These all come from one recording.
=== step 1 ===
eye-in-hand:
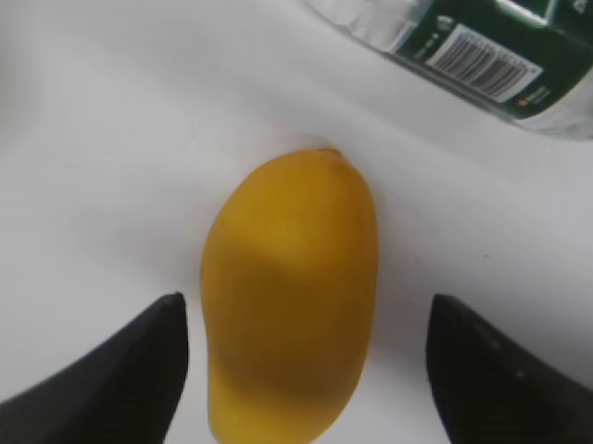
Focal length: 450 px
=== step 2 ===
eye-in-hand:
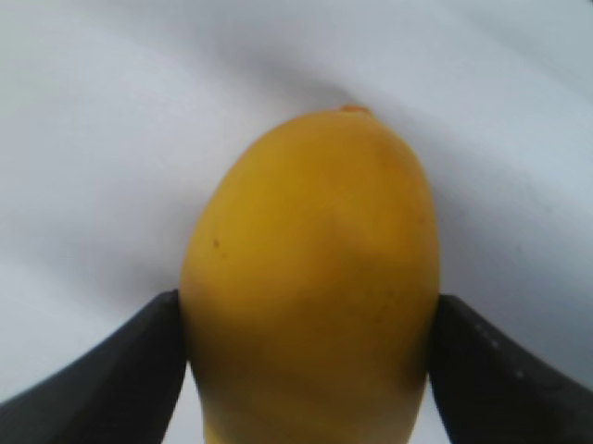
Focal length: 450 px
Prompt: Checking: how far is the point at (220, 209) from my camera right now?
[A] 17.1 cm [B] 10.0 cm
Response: B

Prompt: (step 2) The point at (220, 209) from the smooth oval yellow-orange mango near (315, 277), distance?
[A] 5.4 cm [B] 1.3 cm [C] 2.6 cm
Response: C

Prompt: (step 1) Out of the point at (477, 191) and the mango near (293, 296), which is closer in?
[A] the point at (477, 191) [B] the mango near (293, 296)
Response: B

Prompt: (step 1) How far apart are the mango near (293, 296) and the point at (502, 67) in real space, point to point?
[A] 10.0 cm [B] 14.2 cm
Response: A

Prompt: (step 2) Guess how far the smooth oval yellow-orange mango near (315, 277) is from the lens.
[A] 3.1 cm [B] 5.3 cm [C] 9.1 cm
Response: C

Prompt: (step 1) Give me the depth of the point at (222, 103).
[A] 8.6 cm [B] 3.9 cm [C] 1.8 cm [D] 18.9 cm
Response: D

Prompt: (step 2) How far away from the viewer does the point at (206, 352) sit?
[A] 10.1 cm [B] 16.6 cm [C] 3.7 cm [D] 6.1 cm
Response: A

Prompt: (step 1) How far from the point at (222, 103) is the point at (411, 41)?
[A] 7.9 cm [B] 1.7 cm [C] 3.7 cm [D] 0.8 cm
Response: A

